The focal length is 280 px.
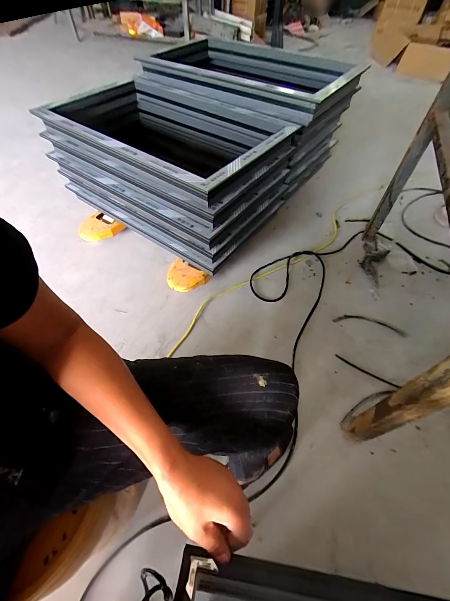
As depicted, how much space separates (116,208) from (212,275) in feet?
1.603

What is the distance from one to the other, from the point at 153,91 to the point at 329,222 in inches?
39.18

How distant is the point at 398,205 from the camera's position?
1428 millimetres

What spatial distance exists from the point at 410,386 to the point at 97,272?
112.6cm

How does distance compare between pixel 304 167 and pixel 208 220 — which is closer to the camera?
pixel 208 220

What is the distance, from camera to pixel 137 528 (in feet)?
2.230

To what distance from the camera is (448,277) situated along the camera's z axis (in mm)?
1181

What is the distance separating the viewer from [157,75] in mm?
1145

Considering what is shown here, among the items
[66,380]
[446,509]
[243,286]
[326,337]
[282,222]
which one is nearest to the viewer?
[66,380]

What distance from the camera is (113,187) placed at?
3.314 ft

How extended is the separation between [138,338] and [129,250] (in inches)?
15.61

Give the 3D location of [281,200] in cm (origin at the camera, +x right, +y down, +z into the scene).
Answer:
(24.8, -43.9, 120.8)

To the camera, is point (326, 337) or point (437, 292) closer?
point (326, 337)

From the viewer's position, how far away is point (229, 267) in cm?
110.8

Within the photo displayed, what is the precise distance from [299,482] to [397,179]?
1.123 metres

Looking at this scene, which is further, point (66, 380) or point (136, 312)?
point (136, 312)

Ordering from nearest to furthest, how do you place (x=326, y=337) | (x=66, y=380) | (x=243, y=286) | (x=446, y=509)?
(x=66, y=380), (x=446, y=509), (x=326, y=337), (x=243, y=286)

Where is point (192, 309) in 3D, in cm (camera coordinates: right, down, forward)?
(-12.4, 3.3, 106.2)

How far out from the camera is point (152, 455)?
0.976 feet

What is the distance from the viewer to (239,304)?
3.593 feet

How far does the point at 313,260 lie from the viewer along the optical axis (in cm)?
123.2

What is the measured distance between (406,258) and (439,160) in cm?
59.1

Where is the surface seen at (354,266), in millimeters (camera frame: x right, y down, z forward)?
(573, -151, 1218)
